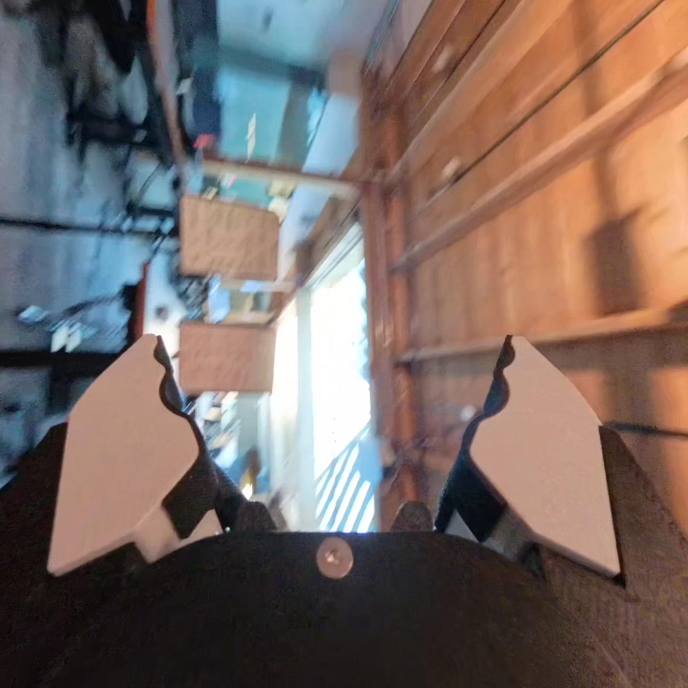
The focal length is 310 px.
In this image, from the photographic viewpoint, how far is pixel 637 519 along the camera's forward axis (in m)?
0.06

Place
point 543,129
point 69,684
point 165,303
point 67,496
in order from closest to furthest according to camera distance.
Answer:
1. point 69,684
2. point 67,496
3. point 165,303
4. point 543,129

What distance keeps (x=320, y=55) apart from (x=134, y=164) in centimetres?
311.5

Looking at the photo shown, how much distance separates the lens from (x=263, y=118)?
479.0 centimetres

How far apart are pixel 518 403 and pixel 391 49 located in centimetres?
588.9

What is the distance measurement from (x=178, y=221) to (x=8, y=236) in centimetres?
209.8

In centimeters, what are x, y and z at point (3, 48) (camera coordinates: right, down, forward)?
(-167.7, -145.3, 147.6)

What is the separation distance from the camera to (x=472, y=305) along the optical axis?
3.29 meters

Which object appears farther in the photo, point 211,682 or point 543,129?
point 543,129

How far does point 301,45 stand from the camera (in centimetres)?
431.5

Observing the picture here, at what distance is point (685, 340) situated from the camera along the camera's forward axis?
1798mm

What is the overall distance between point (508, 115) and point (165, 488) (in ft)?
12.54

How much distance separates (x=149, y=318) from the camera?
4.039ft

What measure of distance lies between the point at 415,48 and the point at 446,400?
4324 mm

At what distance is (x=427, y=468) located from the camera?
3895 millimetres

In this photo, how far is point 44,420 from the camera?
1.83 metres

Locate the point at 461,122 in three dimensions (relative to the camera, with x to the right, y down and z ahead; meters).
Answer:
(1.256, -2.383, 3.407)

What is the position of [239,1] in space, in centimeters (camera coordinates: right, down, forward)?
(-127.8, -416.2, 374.7)

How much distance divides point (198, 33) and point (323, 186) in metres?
2.35

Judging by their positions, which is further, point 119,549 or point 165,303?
point 165,303

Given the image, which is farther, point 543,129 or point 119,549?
point 543,129

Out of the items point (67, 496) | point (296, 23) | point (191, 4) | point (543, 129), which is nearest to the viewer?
point (67, 496)

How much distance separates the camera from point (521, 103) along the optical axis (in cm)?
275.2
